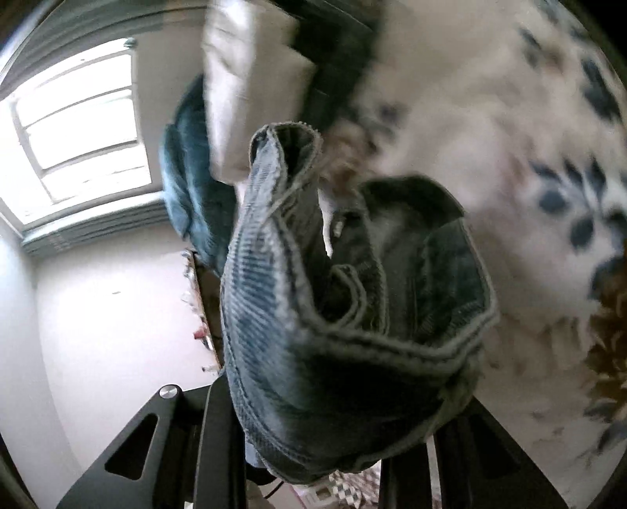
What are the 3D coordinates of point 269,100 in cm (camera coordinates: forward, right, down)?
(22.9, -5.1, -19.0)

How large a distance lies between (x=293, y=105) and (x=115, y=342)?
243.0 centimetres

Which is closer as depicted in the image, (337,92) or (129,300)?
(337,92)

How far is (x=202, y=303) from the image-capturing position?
184.4cm

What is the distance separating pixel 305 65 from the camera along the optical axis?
0.672 ft

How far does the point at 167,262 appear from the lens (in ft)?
7.131

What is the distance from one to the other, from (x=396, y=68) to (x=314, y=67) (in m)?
0.111

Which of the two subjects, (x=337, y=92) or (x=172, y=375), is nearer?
(x=337, y=92)

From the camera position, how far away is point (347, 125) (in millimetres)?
227

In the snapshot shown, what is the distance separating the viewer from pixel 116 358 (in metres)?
1.539

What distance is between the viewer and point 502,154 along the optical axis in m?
0.108

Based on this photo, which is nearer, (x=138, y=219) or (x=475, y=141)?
(x=475, y=141)

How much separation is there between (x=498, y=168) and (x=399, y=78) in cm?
11.3

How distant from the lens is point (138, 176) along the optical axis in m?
1.762

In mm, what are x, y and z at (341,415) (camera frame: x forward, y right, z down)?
(54, 7, 39)

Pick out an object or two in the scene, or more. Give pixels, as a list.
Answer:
- bright window [78,129]
- floral bedspread [509,137]

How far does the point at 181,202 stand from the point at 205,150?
0.315 m

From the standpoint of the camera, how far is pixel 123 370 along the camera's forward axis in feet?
5.006
